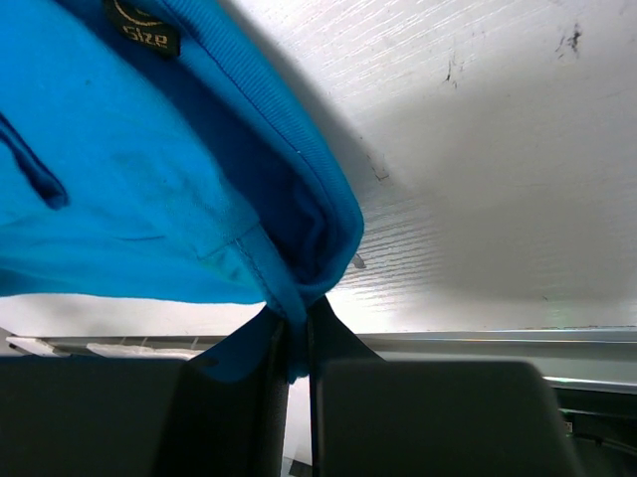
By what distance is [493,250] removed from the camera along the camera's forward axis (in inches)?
4.71

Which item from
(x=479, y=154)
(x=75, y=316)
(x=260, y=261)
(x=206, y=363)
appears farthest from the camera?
(x=75, y=316)

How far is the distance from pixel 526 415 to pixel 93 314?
414mm

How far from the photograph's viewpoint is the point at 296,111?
0.10 metres

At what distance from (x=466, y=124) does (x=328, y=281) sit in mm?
62

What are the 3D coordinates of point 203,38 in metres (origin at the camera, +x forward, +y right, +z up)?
(0.089, -0.027, 0.048)

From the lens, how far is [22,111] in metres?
0.12

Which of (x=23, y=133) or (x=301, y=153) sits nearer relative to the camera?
(x=301, y=153)

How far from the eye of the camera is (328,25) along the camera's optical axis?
0.08 meters

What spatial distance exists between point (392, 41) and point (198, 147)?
6.0 centimetres

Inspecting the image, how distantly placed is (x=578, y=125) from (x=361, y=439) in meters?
0.08

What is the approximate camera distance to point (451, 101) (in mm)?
86

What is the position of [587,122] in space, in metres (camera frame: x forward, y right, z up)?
(0.080, 0.056, 0.025)

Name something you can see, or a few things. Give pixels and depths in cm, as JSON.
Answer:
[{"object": "pinched ribbed hem", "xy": [299, 298], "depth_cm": 11.8}]

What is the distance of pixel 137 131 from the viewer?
0.11 m

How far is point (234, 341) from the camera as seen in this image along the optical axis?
0.09 meters

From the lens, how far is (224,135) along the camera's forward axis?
0.11 m

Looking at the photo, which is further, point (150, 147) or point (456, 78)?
point (150, 147)
